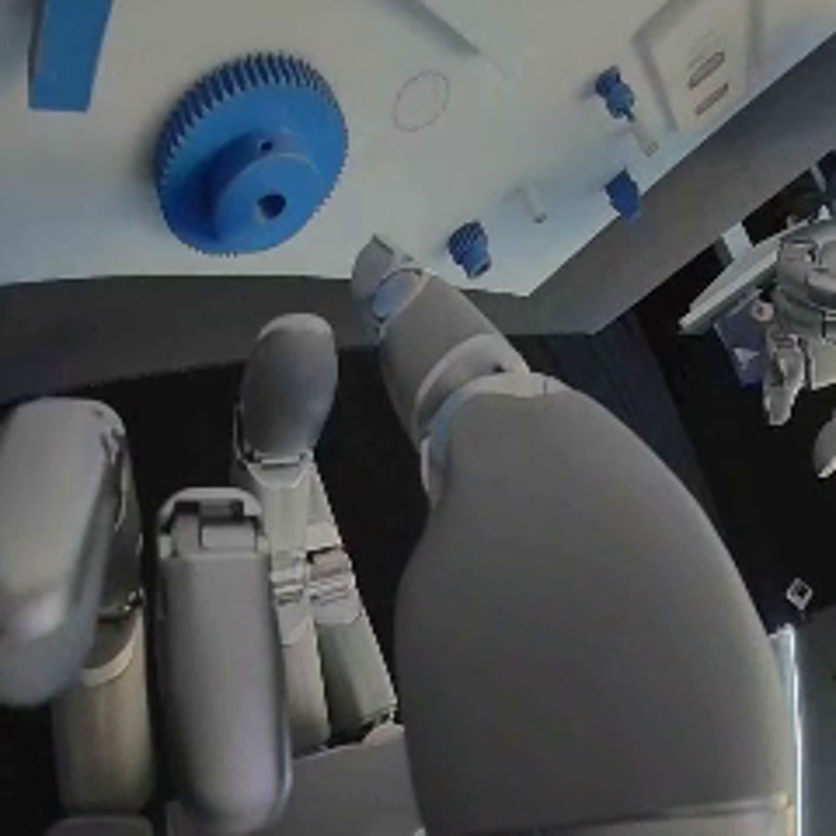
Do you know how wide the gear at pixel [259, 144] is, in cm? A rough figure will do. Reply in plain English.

To fit around the gear at pixel [259, 144], the fingers should spread 6 centimetres.

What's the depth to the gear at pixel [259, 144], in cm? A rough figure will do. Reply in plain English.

The depth of the gear at pixel [259, 144] is 11 centimetres.

